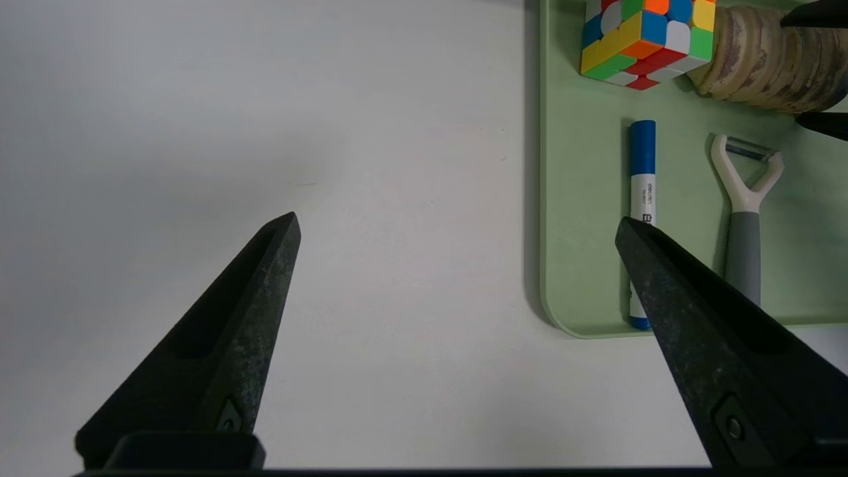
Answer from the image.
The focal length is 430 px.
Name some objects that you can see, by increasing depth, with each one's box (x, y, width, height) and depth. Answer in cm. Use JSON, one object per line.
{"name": "rubik's cube", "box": [580, 0, 136, 90], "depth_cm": 25.1}
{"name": "blue whiteboard marker", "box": [629, 120, 28, 210], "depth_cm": 29.5}
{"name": "green tray", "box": [540, 0, 308, 338], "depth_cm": 29.6}
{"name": "stacked round beige object", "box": [688, 5, 160, 108], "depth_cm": 29.6}
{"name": "grey vegetable peeler", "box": [712, 134, 72, 172], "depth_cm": 31.3}

